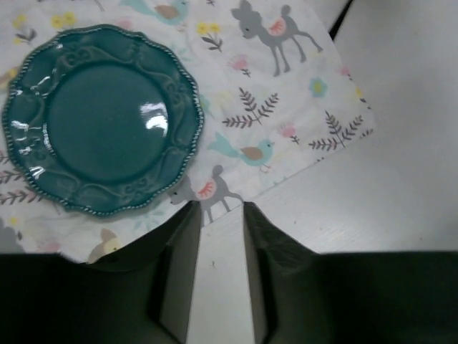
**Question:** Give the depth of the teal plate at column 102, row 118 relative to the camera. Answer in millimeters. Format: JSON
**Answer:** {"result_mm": 310}

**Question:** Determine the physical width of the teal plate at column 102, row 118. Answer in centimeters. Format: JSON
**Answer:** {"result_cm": 19.8}

